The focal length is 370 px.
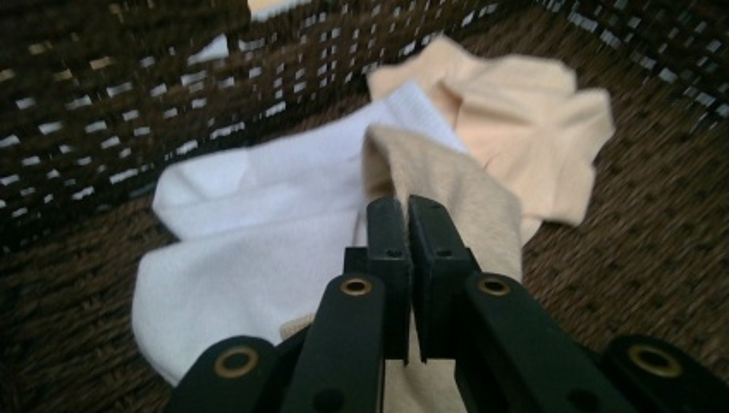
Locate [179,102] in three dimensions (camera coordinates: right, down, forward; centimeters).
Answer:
(-8.3, -4.7, 16.7)

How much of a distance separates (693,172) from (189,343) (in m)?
0.271

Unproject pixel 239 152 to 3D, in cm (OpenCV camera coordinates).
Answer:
(-6.4, -2.8, 19.0)

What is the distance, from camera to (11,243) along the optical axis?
0.169 m

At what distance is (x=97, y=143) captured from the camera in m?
0.160

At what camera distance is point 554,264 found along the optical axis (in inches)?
7.10

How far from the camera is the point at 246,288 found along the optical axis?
0.142 m

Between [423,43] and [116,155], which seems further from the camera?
[423,43]

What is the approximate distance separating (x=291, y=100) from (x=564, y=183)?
0.152 m

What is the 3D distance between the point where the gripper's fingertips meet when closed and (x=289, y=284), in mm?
52

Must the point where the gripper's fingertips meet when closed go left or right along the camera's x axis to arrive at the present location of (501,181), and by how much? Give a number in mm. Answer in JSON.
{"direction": "right", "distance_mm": 60}

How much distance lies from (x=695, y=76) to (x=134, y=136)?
0.318 m

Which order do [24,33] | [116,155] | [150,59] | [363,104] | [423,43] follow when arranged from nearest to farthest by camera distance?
[24,33] < [150,59] < [116,155] < [363,104] < [423,43]

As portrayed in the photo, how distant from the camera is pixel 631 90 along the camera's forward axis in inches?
9.45

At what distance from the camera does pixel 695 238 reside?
191 millimetres

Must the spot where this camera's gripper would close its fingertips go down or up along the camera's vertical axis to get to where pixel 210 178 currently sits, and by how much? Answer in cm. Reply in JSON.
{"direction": "up", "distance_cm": 2.1}

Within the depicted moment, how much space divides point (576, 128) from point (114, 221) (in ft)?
0.787

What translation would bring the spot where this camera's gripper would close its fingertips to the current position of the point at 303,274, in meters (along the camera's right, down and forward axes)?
(-0.033, 0.018, 0.029)

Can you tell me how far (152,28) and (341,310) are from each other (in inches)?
5.41

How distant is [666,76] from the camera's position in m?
0.242

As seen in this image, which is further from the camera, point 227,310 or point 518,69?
point 518,69

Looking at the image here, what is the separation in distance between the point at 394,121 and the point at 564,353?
0.535ft

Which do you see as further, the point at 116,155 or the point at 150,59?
the point at 116,155

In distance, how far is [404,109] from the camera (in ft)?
0.666

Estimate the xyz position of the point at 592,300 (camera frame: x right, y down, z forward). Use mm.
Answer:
(106, 44, 173)

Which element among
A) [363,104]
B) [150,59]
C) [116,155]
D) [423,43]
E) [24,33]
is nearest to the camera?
[24,33]

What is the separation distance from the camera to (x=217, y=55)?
16.3 centimetres
